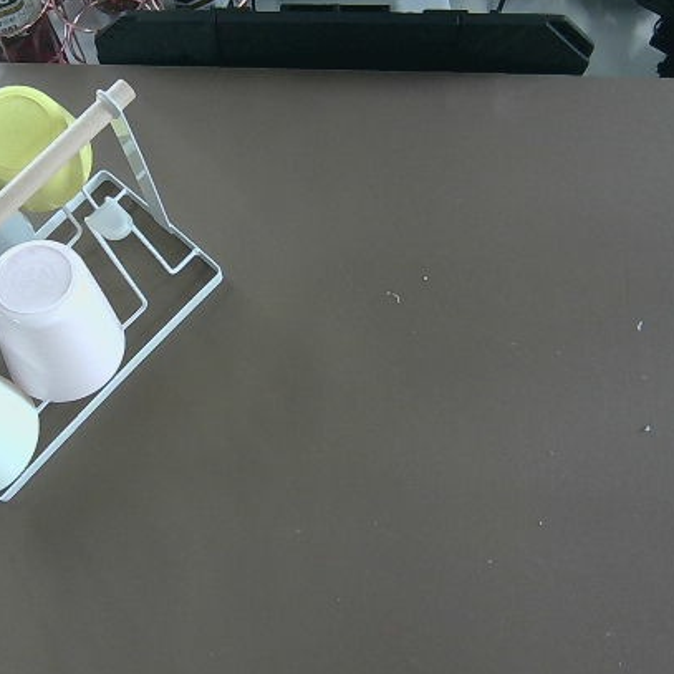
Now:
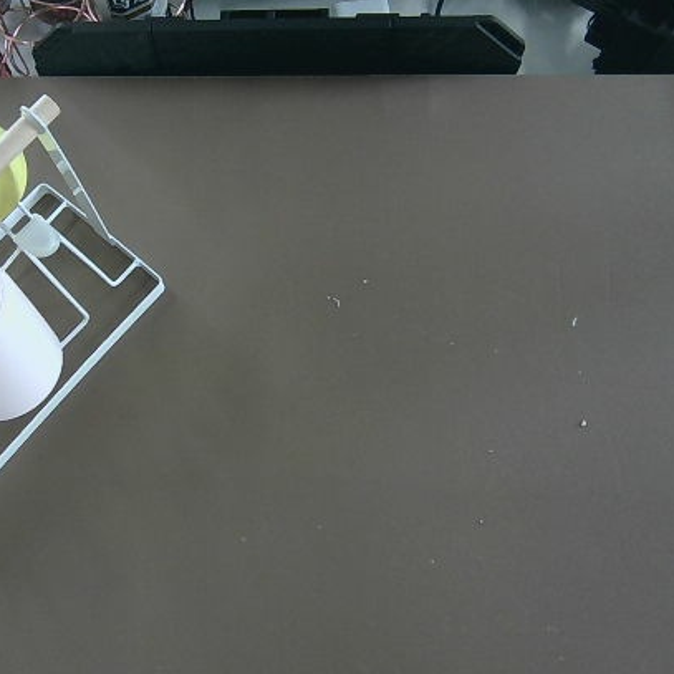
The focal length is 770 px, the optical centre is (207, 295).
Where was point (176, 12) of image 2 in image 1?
[238, 4]
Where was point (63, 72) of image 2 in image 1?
[125, 60]
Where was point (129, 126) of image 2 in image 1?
[190, 116]
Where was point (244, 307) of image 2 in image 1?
[301, 299]
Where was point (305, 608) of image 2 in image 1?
[358, 602]
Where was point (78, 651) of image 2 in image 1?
[129, 635]
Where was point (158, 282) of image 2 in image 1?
[216, 272]
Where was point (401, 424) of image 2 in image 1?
[459, 423]
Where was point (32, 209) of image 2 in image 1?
[93, 194]
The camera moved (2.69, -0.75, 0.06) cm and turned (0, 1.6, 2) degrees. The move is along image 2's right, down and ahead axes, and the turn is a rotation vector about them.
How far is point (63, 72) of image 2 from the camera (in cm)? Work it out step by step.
Same point in image 1: (125, 60)
Lens distortion: small
Without the rotation = (125, 60) rotated by (0, -1.6, -2) degrees = (95, 63)
Parallax in x = 95 - 63 = 32 px
Pixels from centre = 95 - 207 = -112 px
Depth = (focal length * move right - pixels from centre * move ahead) / parallax = (770 * 2.69 - (-112) * 0.06) / 32 = (2071.3 - (-6.72)) / 32 = 2078.02 / 32 = 64.9 cm
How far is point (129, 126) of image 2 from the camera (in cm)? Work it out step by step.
Same point in image 1: (190, 116)
Lens distortion: small
Without the rotation = (190, 116) rotated by (0, -1.6, -2) degrees = (162, 117)
Parallax in x = 162 - 129 = 33 px
Pixels from centre = 162 - 207 = -45 px
Depth = (focal length * move right - pixels from centre * move ahead) / parallax = (770 * 2.69 - (-45) * 0.06) / 33 = (2071.3 - (-2.7)) / 33 = 2074 / 33 = 62.8 cm
